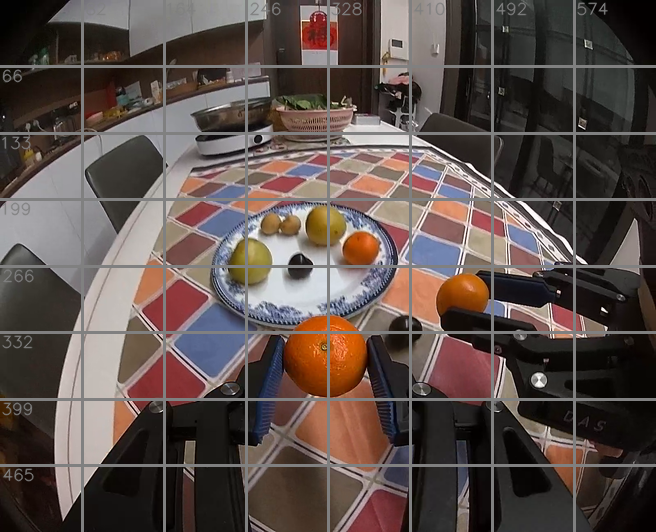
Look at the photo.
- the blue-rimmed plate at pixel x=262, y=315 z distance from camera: 22.7 cm
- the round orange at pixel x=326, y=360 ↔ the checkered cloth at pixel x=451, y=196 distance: 45.3 cm
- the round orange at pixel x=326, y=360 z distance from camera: 10.1 cm
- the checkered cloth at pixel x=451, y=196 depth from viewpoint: 42.9 cm
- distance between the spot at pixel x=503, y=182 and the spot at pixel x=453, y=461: 180.2 cm
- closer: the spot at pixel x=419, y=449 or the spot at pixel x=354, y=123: the spot at pixel x=419, y=449
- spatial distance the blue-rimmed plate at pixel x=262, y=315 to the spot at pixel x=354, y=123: 97.6 cm
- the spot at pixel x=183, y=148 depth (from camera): 147.6 cm
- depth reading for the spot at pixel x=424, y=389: 7.5 cm
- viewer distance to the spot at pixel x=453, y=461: 4.4 cm
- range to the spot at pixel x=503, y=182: 126.4 cm
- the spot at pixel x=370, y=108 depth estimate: 190.9 cm
